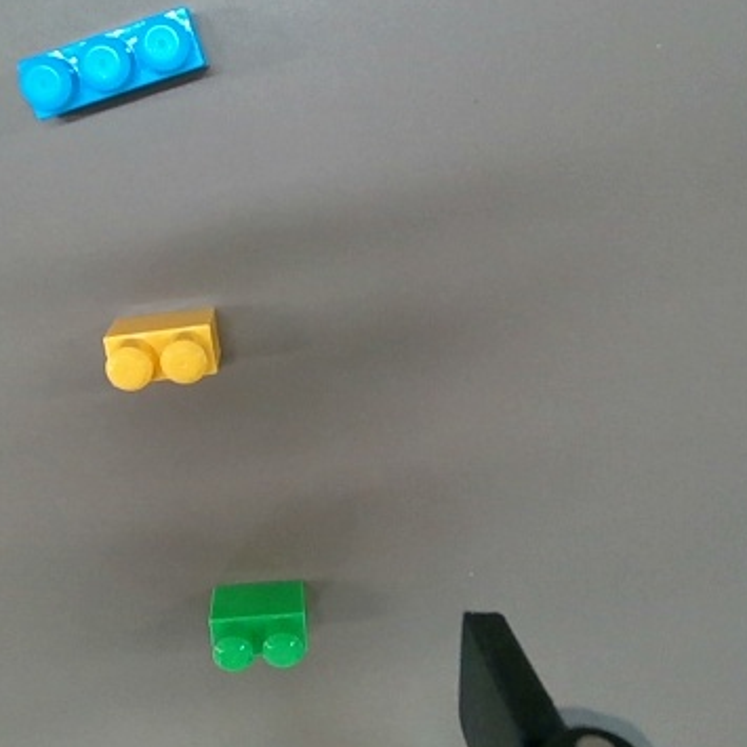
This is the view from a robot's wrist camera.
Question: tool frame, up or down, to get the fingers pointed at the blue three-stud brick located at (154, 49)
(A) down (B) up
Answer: B

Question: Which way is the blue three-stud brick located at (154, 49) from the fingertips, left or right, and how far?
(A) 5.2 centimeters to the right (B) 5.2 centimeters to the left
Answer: B

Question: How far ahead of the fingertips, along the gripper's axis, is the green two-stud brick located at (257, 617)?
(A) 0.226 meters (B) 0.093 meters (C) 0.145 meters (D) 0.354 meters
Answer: D

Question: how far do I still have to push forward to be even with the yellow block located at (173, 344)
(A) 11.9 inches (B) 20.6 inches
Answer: A

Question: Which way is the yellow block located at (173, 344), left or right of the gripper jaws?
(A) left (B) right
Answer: A

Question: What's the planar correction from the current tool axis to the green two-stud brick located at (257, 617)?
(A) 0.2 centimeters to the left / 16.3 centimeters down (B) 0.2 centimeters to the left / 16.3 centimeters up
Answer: A

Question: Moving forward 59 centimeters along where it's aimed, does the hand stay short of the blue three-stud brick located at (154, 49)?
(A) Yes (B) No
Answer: B

